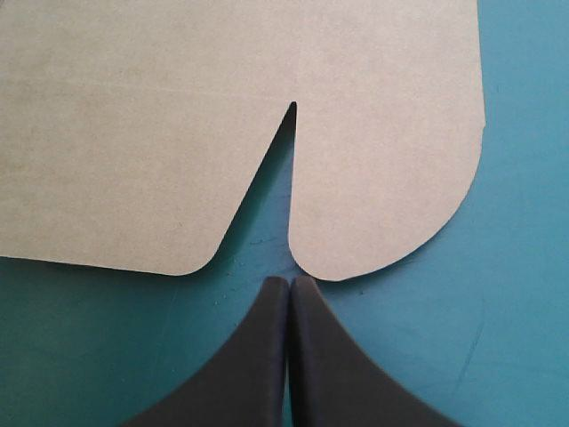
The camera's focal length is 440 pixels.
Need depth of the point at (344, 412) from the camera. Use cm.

Roughly 6.2 cm from the viewpoint.

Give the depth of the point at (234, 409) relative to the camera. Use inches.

Estimated at 2.5 in.

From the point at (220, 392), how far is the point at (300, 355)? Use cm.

Straight line: 2.1 cm.

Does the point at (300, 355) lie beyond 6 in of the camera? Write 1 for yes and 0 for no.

0

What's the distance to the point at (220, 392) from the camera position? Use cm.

That's 6.8 cm.

